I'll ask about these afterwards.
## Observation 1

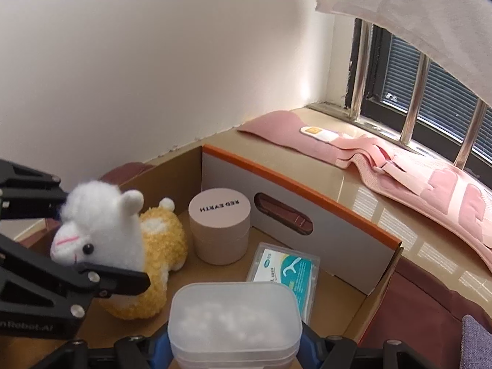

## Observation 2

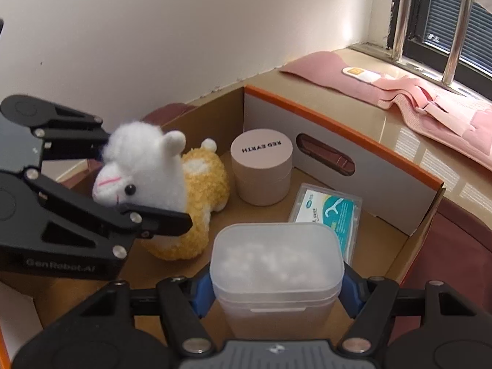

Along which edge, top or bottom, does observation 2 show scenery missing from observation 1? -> bottom
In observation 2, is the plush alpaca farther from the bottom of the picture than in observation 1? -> yes
